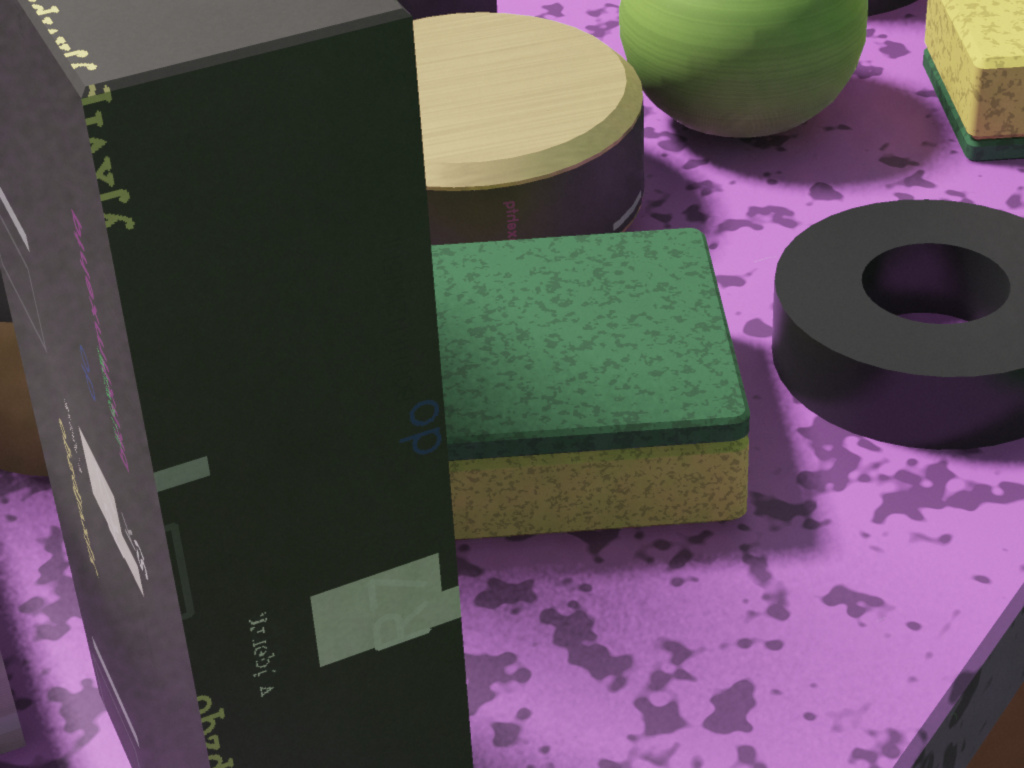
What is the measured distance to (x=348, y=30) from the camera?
0.21 meters

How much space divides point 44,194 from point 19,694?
15.6cm

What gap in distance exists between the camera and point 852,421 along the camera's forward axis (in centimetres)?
42.8

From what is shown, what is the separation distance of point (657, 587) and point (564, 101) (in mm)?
139

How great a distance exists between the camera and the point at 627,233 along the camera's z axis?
44.7cm

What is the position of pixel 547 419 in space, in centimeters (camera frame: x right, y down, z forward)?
(0.7, 0.7, 39.4)

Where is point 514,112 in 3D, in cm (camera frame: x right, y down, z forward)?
(0.1, -6.4, 47.8)

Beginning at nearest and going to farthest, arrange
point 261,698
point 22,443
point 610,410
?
point 261,698 → point 610,410 → point 22,443

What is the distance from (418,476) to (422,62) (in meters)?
0.27

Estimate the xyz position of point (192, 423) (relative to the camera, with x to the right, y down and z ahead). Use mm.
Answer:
(-37, 5, 233)

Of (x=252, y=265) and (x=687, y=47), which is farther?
(x=687, y=47)

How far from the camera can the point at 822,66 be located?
0.50 meters

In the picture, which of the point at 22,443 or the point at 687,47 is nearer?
the point at 22,443

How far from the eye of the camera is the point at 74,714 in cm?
37.3

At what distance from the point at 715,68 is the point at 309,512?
279 millimetres

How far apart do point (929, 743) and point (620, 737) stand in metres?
0.06

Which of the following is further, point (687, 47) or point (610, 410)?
point (687, 47)

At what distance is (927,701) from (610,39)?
10.71 inches

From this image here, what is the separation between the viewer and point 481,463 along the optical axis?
39.5 cm

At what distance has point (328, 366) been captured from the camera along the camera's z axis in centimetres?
23.7

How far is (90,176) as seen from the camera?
0.702ft

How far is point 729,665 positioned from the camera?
375mm

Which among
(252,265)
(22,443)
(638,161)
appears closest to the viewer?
(252,265)
